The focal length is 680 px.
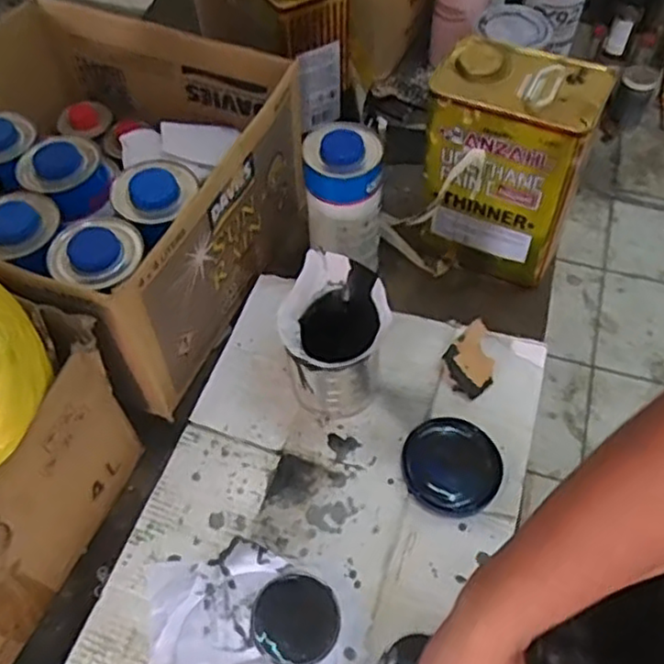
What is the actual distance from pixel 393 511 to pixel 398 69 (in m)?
0.703

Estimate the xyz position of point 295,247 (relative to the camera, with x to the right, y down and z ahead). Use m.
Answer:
(-0.049, -0.115, 0.919)

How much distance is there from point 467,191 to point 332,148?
0.162 m

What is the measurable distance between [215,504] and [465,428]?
0.871ft

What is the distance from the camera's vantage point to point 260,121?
0.705 m

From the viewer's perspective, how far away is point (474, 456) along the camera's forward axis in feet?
2.271

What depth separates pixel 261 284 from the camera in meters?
0.822

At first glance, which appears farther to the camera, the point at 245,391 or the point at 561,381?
the point at 561,381

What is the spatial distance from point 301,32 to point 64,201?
1.141 ft

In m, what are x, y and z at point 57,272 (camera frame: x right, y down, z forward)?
(-0.236, -0.051, 0.584)

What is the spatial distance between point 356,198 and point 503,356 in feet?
0.786

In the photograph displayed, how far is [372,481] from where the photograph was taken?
0.684 metres

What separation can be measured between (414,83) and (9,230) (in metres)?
0.688

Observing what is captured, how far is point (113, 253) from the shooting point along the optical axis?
0.604 metres

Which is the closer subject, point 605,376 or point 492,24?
point 492,24

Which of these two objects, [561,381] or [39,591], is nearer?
[39,591]

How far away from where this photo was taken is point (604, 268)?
5.565ft

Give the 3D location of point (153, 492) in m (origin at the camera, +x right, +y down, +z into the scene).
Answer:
(-0.178, 0.161, 0.678)

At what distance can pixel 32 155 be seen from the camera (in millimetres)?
654

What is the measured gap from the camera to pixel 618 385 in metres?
1.507

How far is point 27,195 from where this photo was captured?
2.076 ft

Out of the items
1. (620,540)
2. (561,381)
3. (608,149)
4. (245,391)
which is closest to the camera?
(620,540)

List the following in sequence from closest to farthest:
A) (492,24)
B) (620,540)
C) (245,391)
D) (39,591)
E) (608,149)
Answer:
(620,540) < (39,591) < (245,391) < (492,24) < (608,149)
